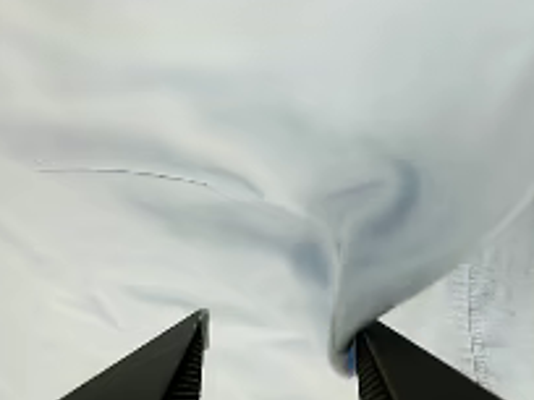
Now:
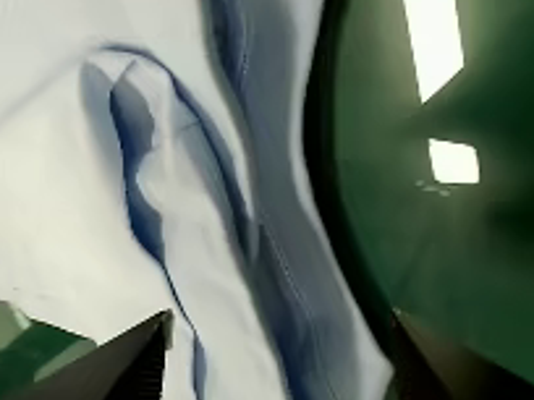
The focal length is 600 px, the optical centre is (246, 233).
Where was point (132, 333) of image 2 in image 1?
on the gripper
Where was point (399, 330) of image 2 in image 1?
on the gripper
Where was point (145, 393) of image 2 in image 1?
on the gripper
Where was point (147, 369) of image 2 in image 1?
on the gripper
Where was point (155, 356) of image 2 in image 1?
on the gripper
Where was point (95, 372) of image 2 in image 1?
on the gripper
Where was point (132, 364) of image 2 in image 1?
on the gripper
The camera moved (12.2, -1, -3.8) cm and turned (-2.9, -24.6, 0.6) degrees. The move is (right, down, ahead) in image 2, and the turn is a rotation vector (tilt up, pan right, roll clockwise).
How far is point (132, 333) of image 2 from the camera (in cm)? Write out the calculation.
Match in image 1: it moves with the camera, so can't triangulate
Estimated depth ≈ 17.7 cm
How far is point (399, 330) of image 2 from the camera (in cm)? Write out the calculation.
Match in image 1: it moves with the camera, so can't triangulate
Estimated depth ≈ 18.0 cm
